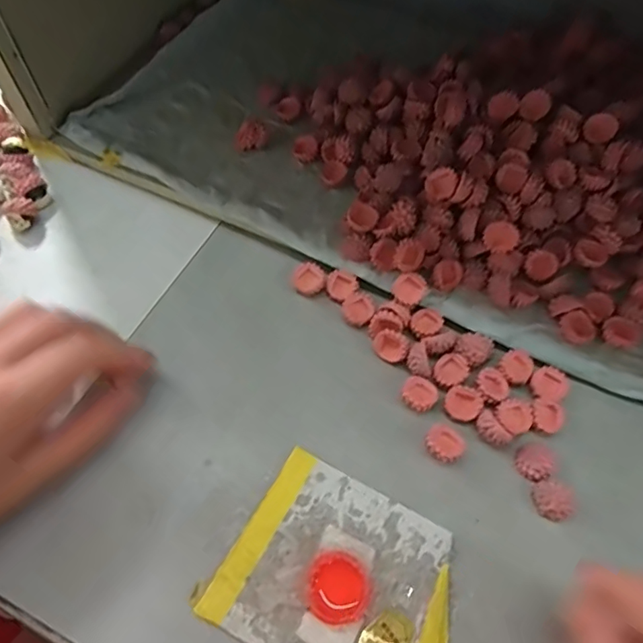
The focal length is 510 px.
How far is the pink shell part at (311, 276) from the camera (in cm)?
32.7
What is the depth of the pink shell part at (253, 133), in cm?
36.9
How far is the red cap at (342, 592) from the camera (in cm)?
24.1
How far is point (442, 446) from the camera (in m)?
0.274
